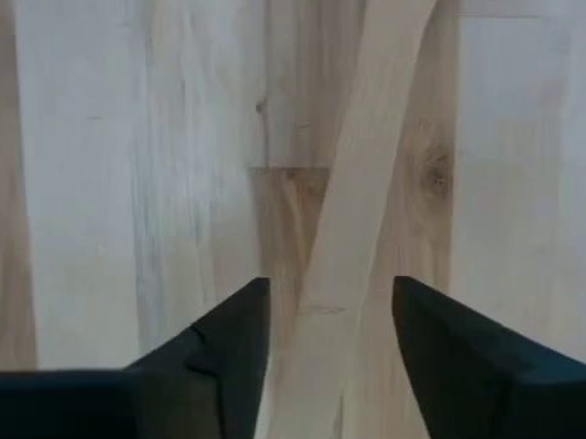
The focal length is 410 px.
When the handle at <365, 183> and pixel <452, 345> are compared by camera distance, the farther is the handle at <365, 183>.
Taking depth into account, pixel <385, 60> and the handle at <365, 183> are 0.05 metres apart.
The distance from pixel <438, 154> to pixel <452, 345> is 0.11 metres.
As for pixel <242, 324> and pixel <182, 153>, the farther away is pixel <182, 153>.
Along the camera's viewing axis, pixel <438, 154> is 0.16 metres out.
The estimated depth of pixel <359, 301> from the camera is 0.16 metres.
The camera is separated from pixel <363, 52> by 0.16 metres.
